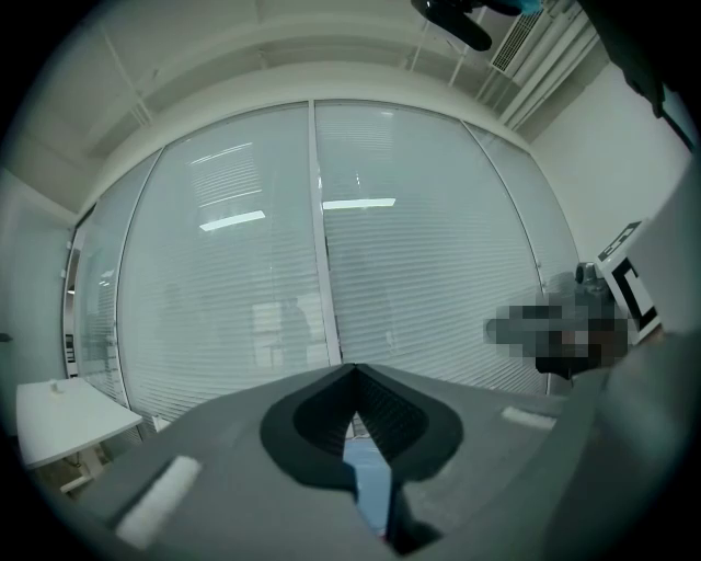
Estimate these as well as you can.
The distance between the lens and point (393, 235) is 53.0 cm.
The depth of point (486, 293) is 53.2 cm.
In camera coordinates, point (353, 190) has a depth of 54.4 cm.
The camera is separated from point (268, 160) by 52.8 cm.
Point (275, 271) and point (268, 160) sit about 47.0 cm from each other.
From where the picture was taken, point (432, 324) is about 49.1 cm away.
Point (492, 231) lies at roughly 58.6 cm from the camera.
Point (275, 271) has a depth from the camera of 46.1 cm.
